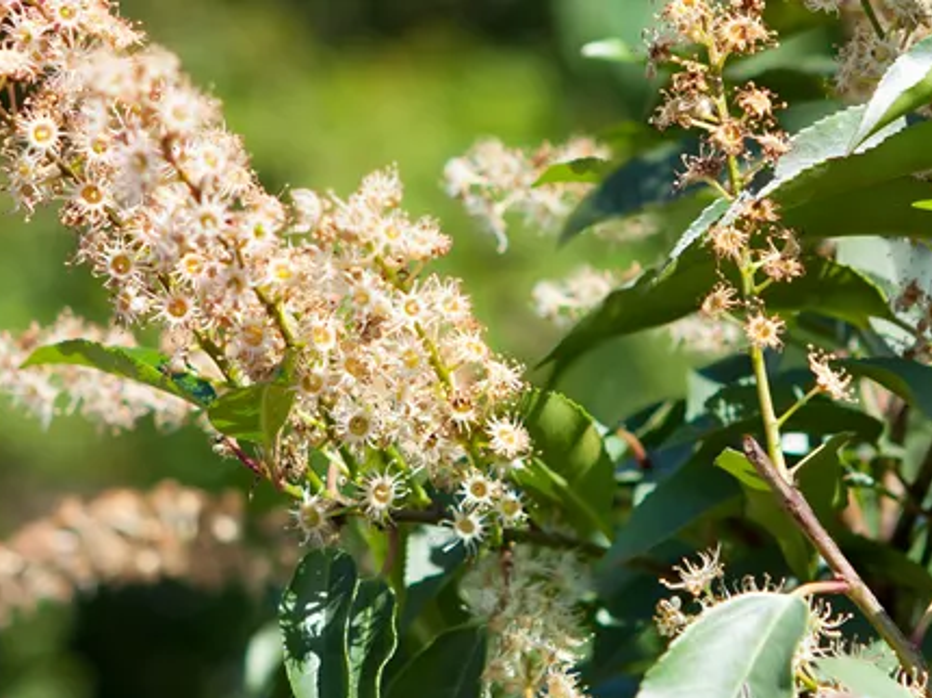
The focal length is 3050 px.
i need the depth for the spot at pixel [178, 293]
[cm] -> About 74.2cm.
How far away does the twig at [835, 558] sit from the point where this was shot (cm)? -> About 73.7cm.
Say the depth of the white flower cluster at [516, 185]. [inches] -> About 37.4in.
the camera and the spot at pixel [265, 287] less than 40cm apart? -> No.
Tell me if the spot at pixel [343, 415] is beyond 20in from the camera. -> Yes.
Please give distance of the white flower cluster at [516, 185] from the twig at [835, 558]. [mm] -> About 248mm.
